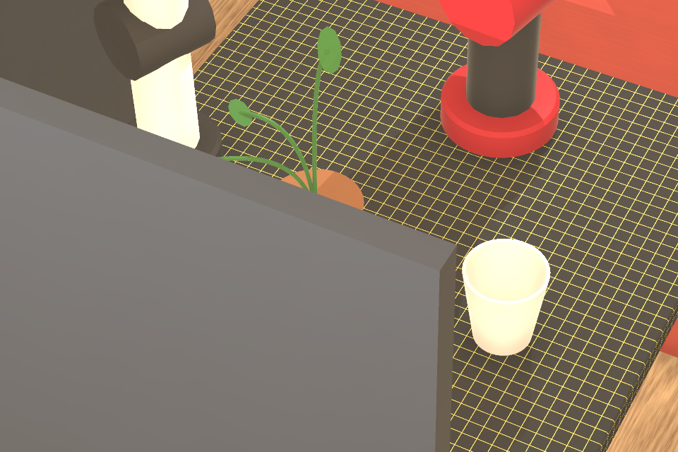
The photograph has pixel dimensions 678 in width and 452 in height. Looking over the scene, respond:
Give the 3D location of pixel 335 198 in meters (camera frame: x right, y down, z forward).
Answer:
(-0.004, -0.026, 1.646)

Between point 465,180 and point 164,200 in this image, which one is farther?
point 465,180

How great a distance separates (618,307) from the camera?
65.08 inches

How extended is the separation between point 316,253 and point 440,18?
1363 mm

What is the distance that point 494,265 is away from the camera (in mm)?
1616

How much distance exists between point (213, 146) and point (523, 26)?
32.6 cm

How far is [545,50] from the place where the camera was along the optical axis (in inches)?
87.31

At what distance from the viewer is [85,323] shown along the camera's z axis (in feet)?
3.62

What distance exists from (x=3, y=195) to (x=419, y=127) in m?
0.83

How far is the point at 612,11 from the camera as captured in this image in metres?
2.12

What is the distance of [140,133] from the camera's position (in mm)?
975

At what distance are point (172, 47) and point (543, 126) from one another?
1.261ft

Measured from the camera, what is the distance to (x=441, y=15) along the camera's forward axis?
2.26 m

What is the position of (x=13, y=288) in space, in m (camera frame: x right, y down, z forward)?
(-0.203, 0.039, 1.117)

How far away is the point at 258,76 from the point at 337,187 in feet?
0.89

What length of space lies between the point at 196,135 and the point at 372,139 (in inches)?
7.17

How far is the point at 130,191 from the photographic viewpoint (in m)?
0.98

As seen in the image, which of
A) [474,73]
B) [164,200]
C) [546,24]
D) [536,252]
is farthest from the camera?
[546,24]

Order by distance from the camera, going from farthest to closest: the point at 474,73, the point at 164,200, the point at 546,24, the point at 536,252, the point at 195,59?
the point at 195,59, the point at 546,24, the point at 474,73, the point at 536,252, the point at 164,200

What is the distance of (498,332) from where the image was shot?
5.208 feet

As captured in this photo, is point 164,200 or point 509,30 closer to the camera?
point 164,200

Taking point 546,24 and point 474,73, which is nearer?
point 474,73

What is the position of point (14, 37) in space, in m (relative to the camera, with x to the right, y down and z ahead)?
(-0.340, -0.197, 1.885)
